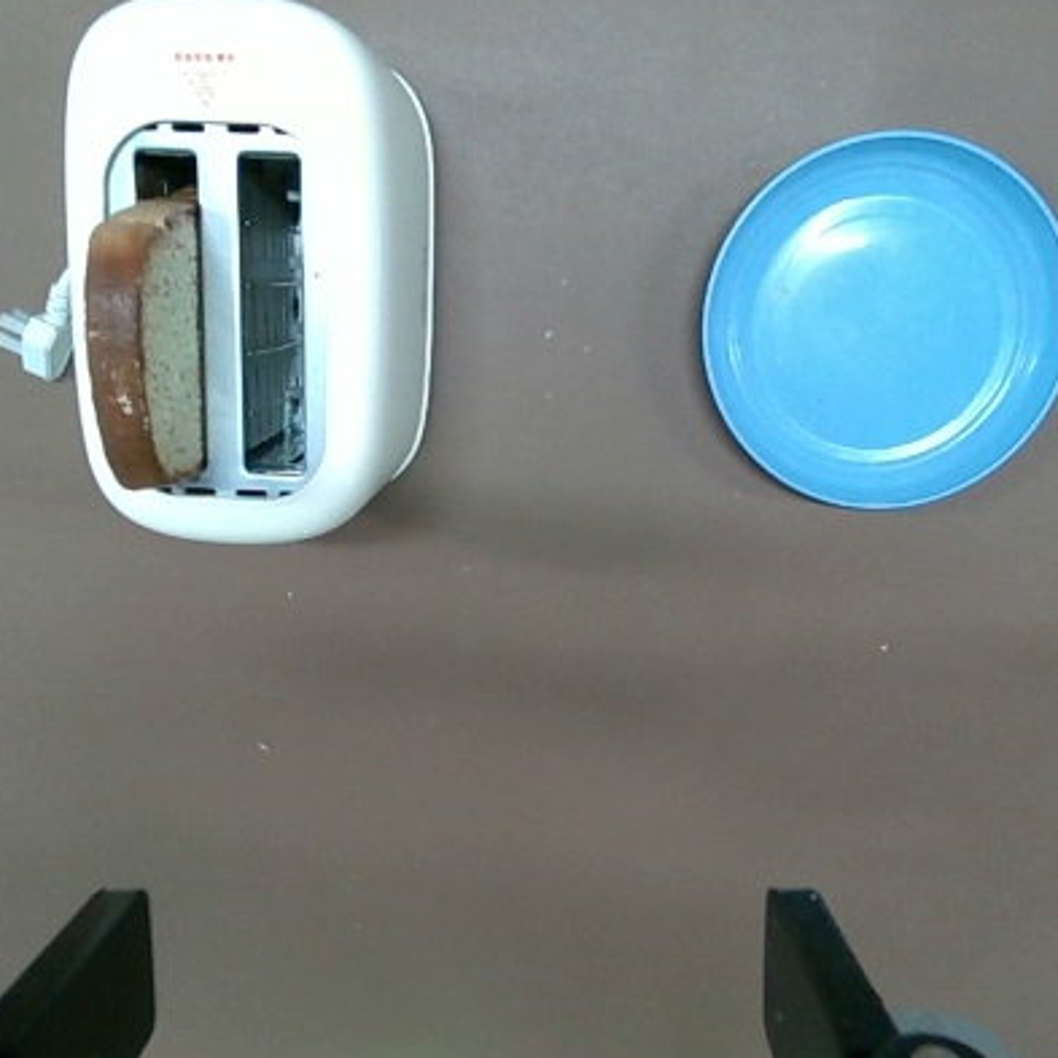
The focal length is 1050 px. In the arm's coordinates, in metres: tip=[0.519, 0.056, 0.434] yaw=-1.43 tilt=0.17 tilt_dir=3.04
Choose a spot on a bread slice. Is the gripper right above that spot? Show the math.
Bread slice: at (146, 251)
Going straight down, the gripper lands at: (541, 431)
Error right in the image ≈ -0.129 m
Error up in the image ≈ 0.103 m
Image right, in the arm's axes = (cos(yaw), sin(yaw)) = (cos(-1.43), sin(-1.43)) = (0.140, -0.990)
Image up, in the arm's axes = (-sin(yaw), cos(yaw)) = (0.990, 0.140)
Move = error right × image right + error up × image up = -0.129 × (0.140, -0.990) + 0.103 × (0.990, 0.140) = (0.084, 0.142) m
Target = tip + move = (0.519, 0.056) + (0.084, 0.142) = (0.603, 0.198) m
Length of the move = √(0.084² + 0.142²) = 0.165 m
Lined up (within 0.02 m)? 0.165 ≥ 0.02, so no
